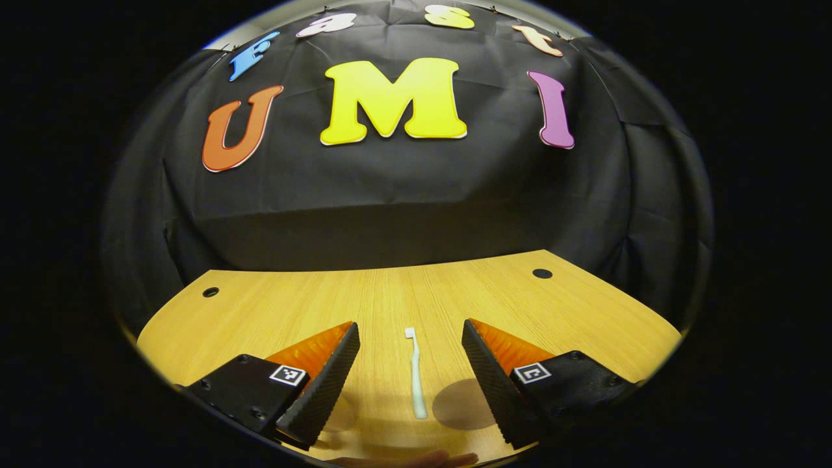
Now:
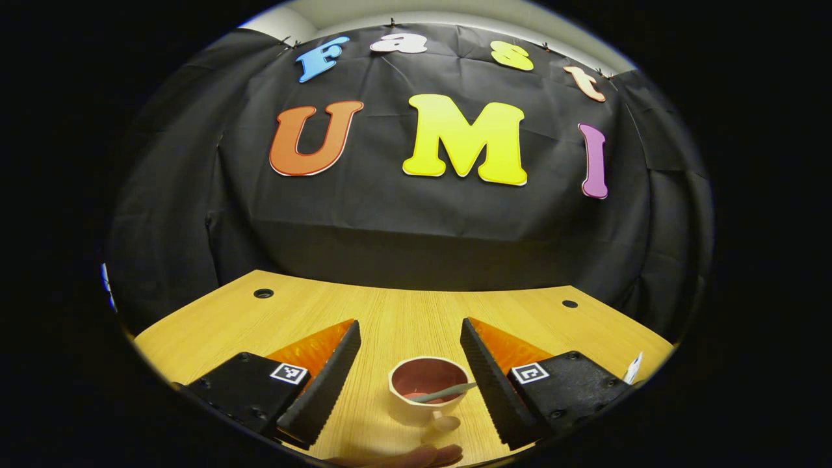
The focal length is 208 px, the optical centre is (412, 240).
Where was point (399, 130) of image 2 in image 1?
[316, 104]
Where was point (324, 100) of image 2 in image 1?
[249, 92]
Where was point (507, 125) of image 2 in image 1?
[438, 77]
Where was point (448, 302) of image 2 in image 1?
[390, 280]
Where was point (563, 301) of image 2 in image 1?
[533, 271]
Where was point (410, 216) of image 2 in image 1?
[332, 189]
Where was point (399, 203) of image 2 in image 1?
[319, 177]
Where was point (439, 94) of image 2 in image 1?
[358, 60]
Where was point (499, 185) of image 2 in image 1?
[433, 141]
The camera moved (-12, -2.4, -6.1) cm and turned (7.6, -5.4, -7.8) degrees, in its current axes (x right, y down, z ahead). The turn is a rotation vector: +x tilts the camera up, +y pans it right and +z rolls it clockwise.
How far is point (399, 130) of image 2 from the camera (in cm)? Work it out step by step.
Match in image 1: (316, 104)
Lens distortion: too large to triangulate
Estimated depth ~ 51.9 cm
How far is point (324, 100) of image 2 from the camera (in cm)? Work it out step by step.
Match in image 1: (249, 92)
Lens distortion: too large to triangulate
Estimated depth ~ 49.5 cm
